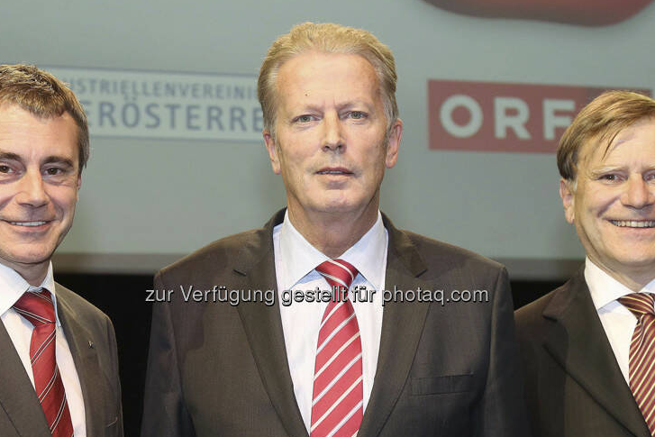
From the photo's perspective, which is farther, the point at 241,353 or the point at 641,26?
the point at 641,26

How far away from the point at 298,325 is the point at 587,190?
942 millimetres

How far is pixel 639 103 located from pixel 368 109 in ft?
2.79

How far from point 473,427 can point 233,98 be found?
75.3 inches

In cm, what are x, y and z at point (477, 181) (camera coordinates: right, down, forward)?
(65, -16, 391)

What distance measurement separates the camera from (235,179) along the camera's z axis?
147 inches

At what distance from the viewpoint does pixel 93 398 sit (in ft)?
7.50

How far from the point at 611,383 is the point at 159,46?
2.21 metres

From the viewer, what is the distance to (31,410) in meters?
2.04

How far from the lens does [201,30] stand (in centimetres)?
373

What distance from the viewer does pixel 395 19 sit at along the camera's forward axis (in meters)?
3.89

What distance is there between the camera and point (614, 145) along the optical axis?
2.58m

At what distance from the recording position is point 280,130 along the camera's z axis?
2.36 metres

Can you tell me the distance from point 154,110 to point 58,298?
1.37m

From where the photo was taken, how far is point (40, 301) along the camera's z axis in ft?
7.43

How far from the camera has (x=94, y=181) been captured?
362cm

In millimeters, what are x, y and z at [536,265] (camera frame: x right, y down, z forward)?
(899, 201, 3923)

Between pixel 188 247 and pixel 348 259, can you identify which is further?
pixel 188 247

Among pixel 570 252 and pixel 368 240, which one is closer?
pixel 368 240

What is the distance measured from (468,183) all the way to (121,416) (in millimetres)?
1966

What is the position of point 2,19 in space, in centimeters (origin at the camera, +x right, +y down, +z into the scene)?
(-127, -78, 357)
